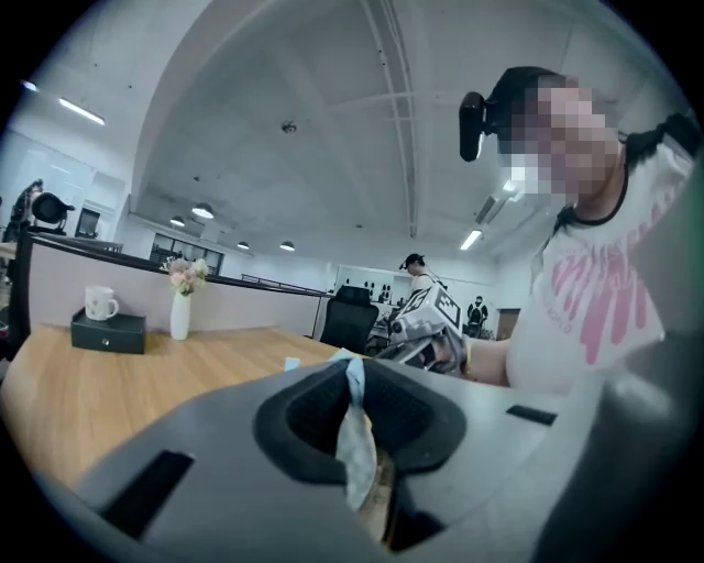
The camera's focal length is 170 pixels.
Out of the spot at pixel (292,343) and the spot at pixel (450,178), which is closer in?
The spot at pixel (292,343)
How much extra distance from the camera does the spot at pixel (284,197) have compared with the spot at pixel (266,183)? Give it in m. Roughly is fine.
0.6 m
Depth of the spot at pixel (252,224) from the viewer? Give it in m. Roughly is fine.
5.7 m
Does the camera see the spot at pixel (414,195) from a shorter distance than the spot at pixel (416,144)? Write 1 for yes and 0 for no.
0
